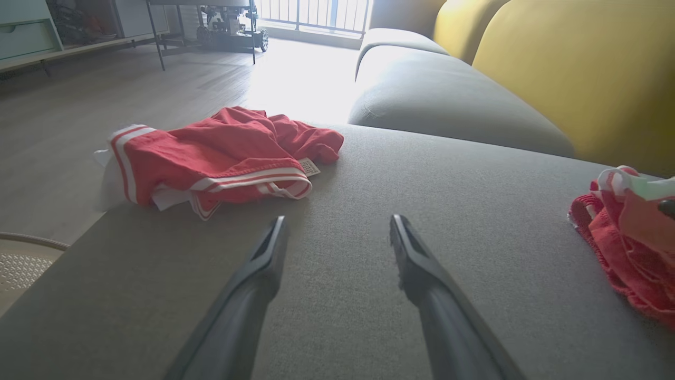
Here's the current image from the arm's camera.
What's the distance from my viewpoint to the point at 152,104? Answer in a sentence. Looking through the camera, the point at 152,104 is about 134.2 cm away.
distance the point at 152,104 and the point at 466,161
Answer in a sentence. From the point at 152,104 to the point at 466,161 it is 159.7 cm.
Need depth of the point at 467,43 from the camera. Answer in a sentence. From the lens, the point at 467,43 is about 151.1 cm away.
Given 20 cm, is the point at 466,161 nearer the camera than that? No.
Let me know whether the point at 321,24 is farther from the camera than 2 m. Yes.
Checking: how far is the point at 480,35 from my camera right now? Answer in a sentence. The range from the camera to the point at 480,35 is 143.9 cm.
